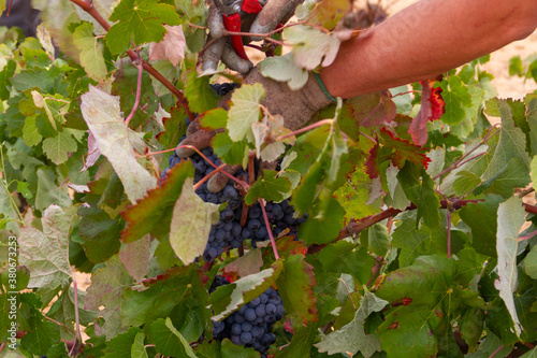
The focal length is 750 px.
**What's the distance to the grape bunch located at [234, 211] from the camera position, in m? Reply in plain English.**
Depth: 0.752 meters.

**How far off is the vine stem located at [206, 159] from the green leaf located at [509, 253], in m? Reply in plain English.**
It comes to 0.303 meters.

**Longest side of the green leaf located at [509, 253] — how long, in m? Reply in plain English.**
Roughly 0.131 meters at its longest.

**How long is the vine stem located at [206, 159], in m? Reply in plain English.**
around 0.100 meters

